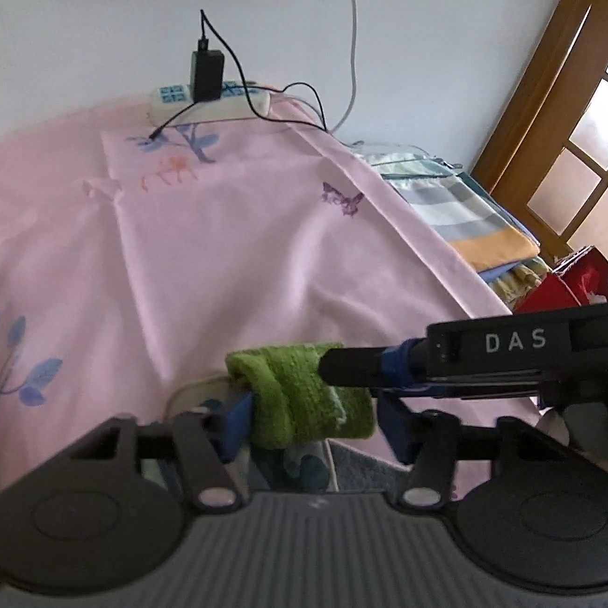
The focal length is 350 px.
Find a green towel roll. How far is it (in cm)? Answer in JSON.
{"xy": [299, 398], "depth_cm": 16.9}
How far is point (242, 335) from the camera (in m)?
0.229
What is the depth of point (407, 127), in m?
0.844
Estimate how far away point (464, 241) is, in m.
0.551
